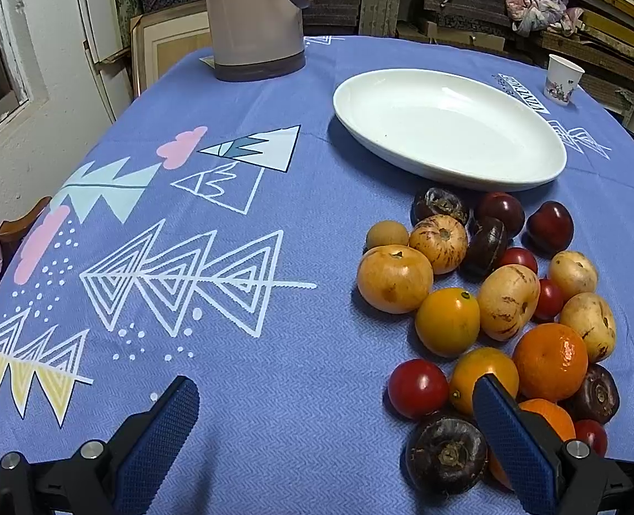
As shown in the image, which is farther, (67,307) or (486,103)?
(486,103)

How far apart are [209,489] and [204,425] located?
37 millimetres

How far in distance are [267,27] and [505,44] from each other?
1307mm

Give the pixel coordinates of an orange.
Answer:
(551, 419)

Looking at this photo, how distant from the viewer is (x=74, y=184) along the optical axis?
0.308m

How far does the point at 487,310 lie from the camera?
169 millimetres

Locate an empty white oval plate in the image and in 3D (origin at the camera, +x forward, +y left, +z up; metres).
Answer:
[446,128], at (0.349, -0.146, 0.151)

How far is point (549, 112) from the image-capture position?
0.423 metres

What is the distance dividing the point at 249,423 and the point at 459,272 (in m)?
0.167

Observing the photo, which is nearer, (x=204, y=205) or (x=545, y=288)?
(x=545, y=288)

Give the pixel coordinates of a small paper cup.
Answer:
(564, 76)

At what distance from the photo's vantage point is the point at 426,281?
0.184 meters

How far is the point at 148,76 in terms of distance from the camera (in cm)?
128.8

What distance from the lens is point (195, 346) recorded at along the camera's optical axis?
194 mm

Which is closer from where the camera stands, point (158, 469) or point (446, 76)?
point (158, 469)

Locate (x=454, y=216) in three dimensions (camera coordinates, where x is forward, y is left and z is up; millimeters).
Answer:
(235, -101, 32)

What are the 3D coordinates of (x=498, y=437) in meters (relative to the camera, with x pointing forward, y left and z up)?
(0.083, -0.056, -0.055)

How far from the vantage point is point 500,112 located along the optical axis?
364 mm

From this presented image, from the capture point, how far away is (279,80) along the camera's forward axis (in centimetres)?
46.6
